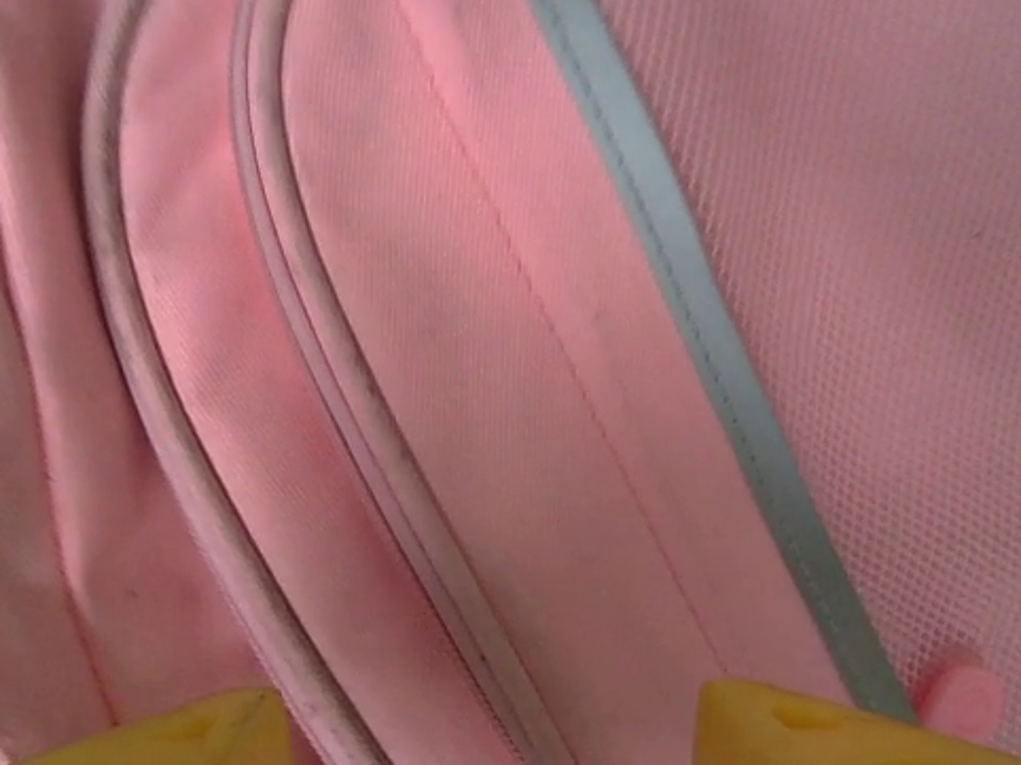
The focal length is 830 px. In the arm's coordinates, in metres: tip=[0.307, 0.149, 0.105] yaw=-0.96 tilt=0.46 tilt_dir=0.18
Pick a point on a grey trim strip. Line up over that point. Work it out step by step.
Grey trim strip: at (596, 75)
Where the gripper would land: (445, 639)
Offset right in the image ~ 0.022 m
Offset up in the image ~ 0.084 m
Image right, in the arm's axes = (cos(yaw), sin(yaw)) = (cos(-0.96), sin(-0.96)) = (0.574, -0.819)
Image up, in the arm's axes = (-sin(yaw), cos(yaw)) = (0.819, 0.574)
Move = offset right * image right + offset up * image up = 0.022 * (0.574, -0.819) + 0.084 * (0.819, 0.574) = (0.081, 0.030) m
Target = tip + move = (0.307, 0.149) + (0.081, 0.030) = (0.388, 0.179) m
Length of the move = sqrt(0.081**2 + 0.030**2) = 0.086 m
Lined up before moving (within 0.02 m)? 0.086 >= 0.02, so no
